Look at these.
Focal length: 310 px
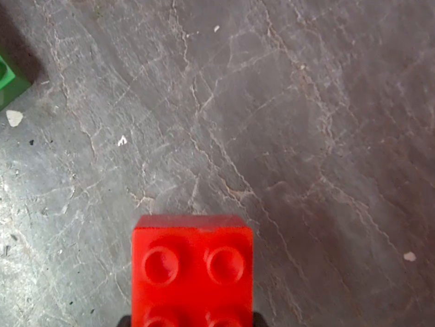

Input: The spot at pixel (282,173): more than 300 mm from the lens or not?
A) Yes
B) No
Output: B
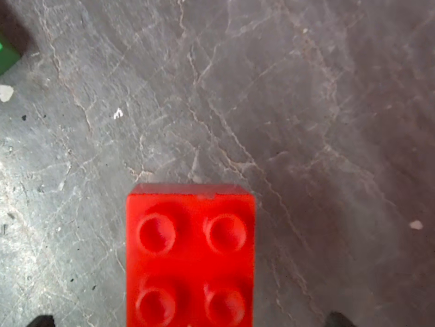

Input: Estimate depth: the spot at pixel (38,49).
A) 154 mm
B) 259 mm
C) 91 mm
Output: A
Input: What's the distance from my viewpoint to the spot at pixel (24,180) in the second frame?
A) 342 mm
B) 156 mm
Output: B
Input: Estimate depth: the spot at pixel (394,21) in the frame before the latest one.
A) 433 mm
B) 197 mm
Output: B
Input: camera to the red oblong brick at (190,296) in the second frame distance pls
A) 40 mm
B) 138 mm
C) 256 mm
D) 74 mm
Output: D
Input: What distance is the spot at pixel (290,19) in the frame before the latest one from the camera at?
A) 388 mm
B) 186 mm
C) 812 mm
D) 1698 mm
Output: B
